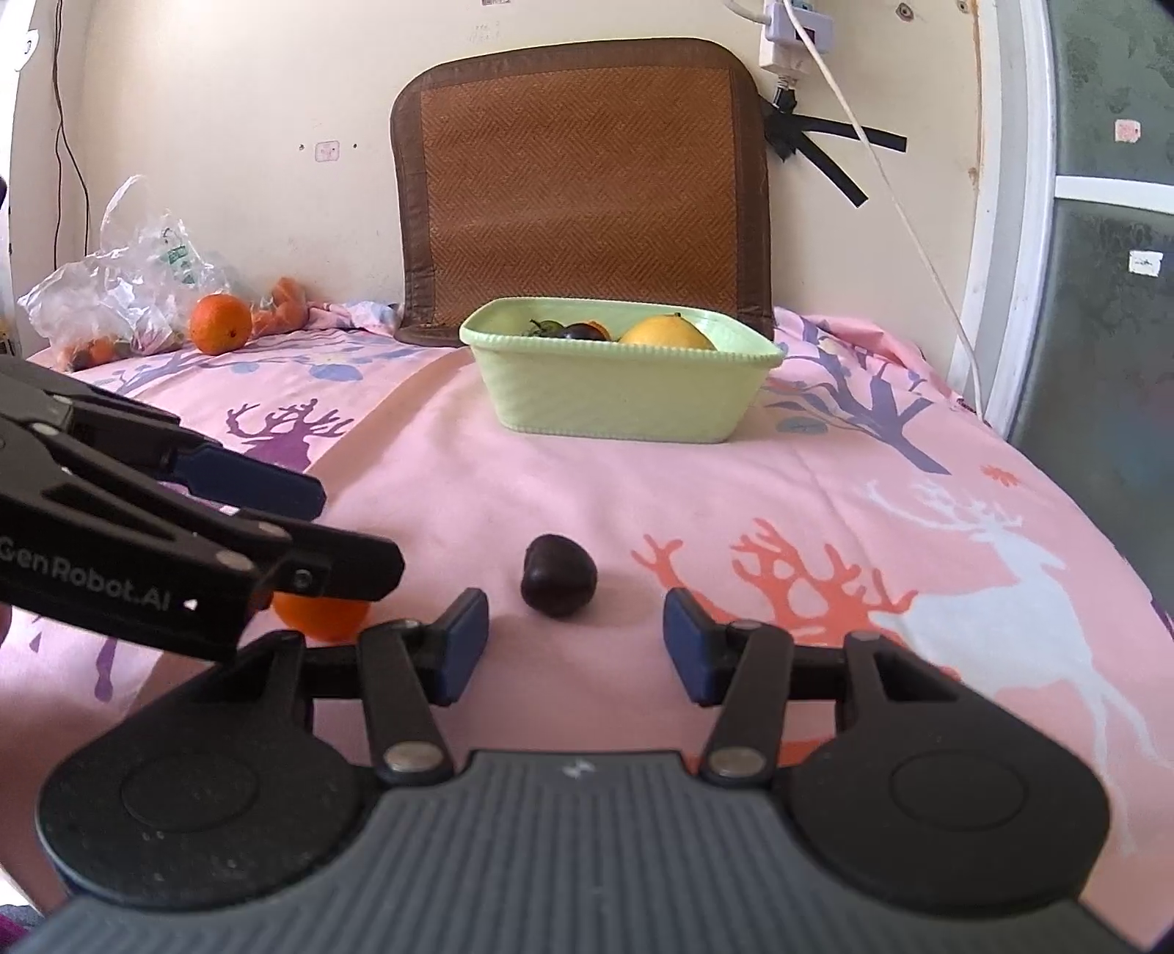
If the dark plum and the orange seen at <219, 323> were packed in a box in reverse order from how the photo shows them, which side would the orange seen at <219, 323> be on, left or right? right
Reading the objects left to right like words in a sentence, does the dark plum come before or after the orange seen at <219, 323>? after
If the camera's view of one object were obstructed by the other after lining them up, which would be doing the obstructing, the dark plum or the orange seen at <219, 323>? the dark plum
